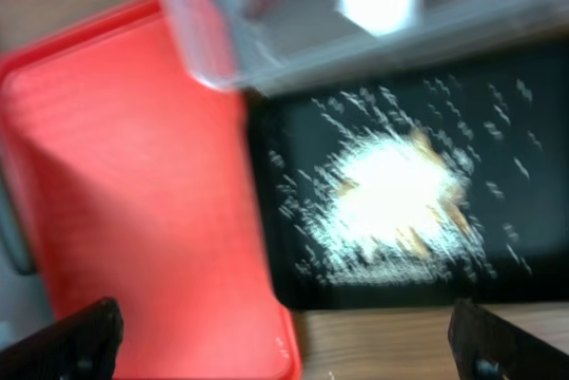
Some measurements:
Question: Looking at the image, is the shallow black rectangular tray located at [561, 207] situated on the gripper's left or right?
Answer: right

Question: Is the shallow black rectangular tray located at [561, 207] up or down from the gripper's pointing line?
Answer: down

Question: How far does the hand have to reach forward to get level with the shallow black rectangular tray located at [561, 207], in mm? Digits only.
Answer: 160

